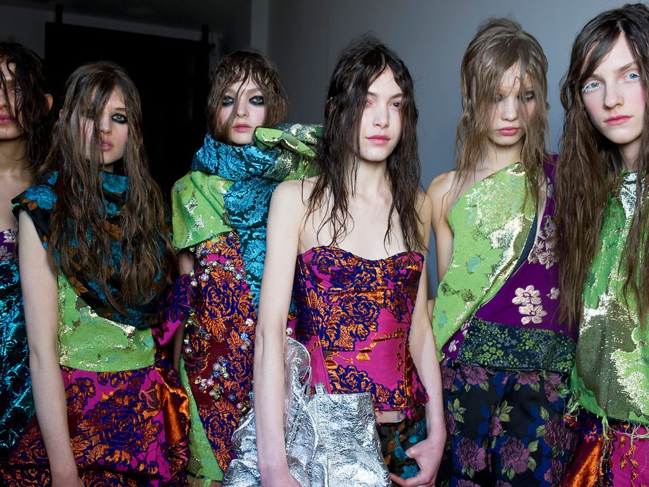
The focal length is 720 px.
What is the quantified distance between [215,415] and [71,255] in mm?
556

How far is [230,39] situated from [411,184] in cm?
420

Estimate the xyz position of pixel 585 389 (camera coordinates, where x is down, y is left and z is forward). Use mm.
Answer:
(321, -574, 1583)

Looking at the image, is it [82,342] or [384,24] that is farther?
[384,24]

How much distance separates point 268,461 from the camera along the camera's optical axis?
4.52 feet

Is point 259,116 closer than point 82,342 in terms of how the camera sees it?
No

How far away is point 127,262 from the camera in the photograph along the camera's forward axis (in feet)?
5.41

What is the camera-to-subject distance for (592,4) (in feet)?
6.85

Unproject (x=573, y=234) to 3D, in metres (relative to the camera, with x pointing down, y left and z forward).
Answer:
(-0.02, -0.56, 1.62)

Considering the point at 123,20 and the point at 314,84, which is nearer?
the point at 314,84

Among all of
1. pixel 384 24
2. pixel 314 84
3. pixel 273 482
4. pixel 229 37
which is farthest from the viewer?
pixel 229 37

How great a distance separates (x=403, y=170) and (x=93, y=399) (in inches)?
34.7

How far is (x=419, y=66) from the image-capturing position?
2.97 m

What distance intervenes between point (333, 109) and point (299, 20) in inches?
113

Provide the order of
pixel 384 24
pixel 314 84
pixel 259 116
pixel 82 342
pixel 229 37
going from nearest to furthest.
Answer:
pixel 82 342 < pixel 259 116 < pixel 384 24 < pixel 314 84 < pixel 229 37

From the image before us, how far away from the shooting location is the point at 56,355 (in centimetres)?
155

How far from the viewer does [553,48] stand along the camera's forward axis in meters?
2.24

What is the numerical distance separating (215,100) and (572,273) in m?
1.07

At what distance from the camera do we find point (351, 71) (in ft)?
5.28

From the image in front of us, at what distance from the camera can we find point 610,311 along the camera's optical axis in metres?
1.52

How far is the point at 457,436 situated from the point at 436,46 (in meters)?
1.71

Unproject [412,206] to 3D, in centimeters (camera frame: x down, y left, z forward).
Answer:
(-9, -21, 168)

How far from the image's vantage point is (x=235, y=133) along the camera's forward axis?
6.54 feet
